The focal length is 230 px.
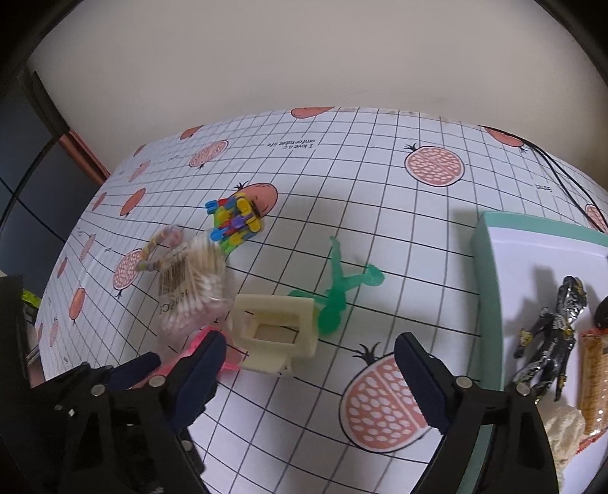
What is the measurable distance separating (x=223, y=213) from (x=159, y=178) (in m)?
0.29

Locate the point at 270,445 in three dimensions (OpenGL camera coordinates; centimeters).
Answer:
(-2.5, -11.6, -11.9)

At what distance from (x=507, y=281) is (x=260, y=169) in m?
0.27

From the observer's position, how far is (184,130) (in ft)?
1.56

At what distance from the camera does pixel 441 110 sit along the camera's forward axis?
25.9cm

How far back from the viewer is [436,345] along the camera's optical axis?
0.13 meters

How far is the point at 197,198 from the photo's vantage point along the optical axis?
26.3 cm

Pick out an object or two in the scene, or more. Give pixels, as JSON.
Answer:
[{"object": "dark figurine", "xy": [550, 334]}, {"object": "wrapped snack", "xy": [592, 380]}]

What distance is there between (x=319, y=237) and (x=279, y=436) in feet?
0.49

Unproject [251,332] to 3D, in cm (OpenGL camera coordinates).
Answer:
(-3.6, -4.2, -14.3)

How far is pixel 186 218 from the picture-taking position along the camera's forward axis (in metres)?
0.25

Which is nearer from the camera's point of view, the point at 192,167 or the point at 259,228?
the point at 259,228

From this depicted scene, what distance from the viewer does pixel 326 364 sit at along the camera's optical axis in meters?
0.14

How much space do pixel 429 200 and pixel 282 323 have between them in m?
0.16

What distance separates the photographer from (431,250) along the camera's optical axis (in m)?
0.16

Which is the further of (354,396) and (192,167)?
(192,167)

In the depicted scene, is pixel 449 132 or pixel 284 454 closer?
pixel 284 454

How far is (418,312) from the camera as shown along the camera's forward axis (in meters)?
0.14
